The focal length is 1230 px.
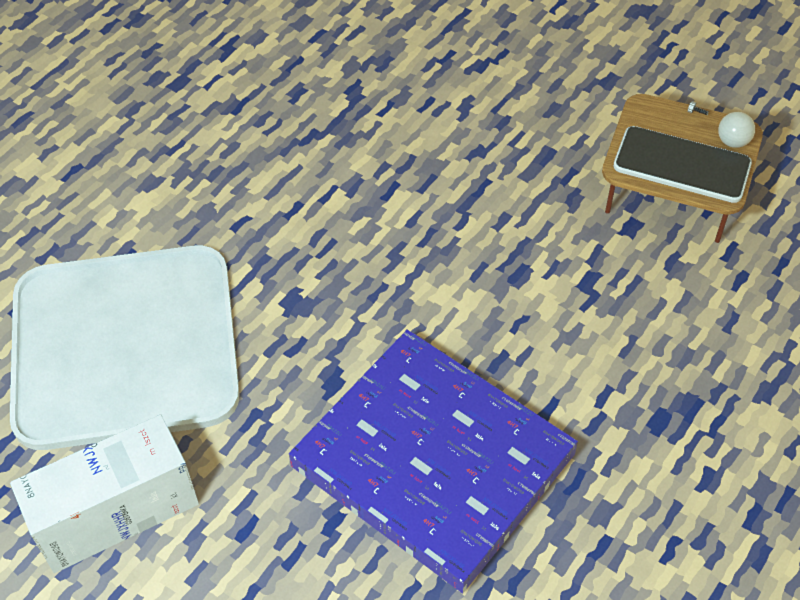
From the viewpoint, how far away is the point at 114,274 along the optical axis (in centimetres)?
148.4

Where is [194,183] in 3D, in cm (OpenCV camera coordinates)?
(-26.2, -14.8, 157.0)

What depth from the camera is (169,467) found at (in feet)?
4.03

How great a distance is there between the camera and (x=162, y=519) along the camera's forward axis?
4.247ft

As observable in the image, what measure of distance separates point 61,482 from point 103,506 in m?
0.05

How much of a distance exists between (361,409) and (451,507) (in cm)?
15.1

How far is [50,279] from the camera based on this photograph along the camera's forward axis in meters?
1.48

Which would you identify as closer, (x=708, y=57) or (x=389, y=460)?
(x=389, y=460)

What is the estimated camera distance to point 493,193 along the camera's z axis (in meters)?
1.56

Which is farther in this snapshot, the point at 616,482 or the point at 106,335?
the point at 106,335

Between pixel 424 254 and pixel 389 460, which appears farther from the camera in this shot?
pixel 424 254

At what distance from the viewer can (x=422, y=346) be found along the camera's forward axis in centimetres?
138.6

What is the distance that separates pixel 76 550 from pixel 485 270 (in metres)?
0.57

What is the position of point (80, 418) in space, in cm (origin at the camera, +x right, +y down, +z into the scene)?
(-35.5, 13.2, 136.9)

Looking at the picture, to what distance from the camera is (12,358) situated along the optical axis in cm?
140.4

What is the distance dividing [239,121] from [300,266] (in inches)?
10.12

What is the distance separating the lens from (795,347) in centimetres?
141.8
